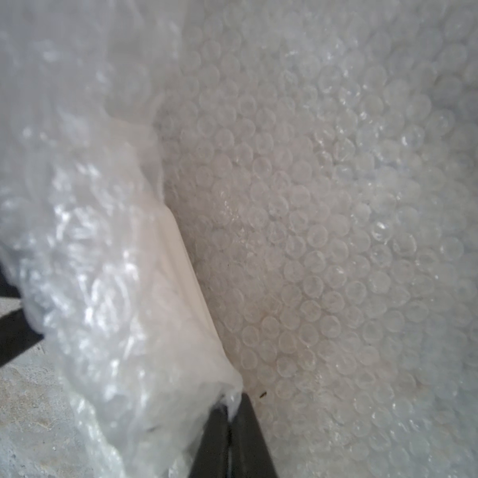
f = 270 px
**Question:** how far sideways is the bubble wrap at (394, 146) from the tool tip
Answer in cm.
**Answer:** 7.5 right

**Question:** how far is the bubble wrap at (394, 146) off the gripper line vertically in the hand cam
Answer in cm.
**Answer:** 7.2 up

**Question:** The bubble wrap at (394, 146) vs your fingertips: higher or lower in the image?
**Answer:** higher

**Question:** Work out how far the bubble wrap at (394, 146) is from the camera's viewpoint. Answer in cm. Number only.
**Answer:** 12.5

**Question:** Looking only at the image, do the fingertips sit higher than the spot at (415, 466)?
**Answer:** yes

